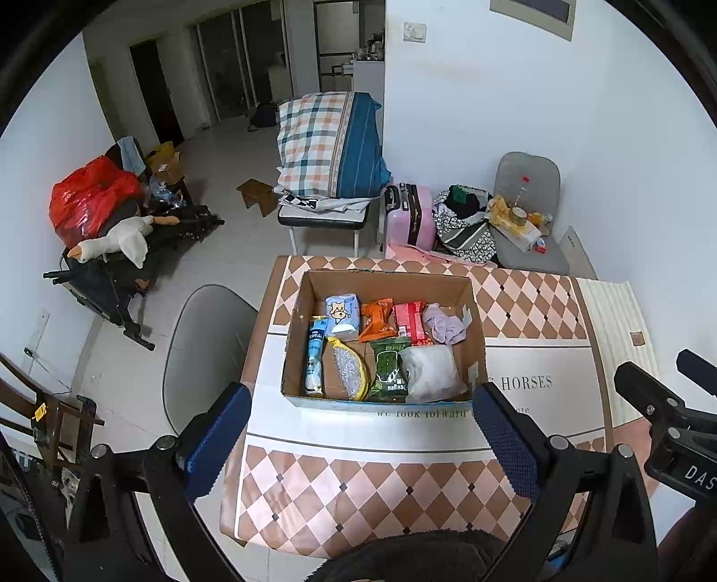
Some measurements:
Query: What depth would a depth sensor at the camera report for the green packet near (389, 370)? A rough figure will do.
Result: ~18 inches
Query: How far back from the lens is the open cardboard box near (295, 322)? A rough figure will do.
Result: ~18 inches
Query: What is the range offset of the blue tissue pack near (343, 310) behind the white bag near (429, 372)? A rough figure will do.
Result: ~4 inches
